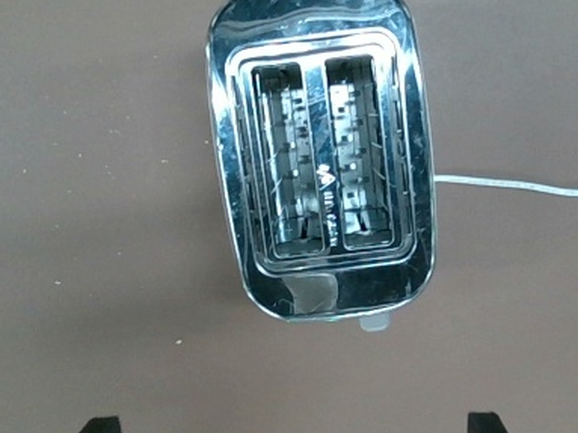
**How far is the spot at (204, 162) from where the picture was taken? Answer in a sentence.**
The spot at (204, 162) is at a depth of 0.605 metres.

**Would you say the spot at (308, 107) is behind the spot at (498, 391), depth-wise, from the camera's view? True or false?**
false

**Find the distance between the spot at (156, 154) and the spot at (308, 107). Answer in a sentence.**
As the crow flies, the spot at (156, 154) to the spot at (308, 107) is 0.245 metres.

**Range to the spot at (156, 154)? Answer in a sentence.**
Looking through the camera, the spot at (156, 154) is about 0.607 metres away.

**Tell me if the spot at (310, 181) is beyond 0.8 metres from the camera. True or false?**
false

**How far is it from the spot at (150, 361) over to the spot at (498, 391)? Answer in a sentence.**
The 3D distance between the spot at (150, 361) and the spot at (498, 391) comes to 0.384 metres.

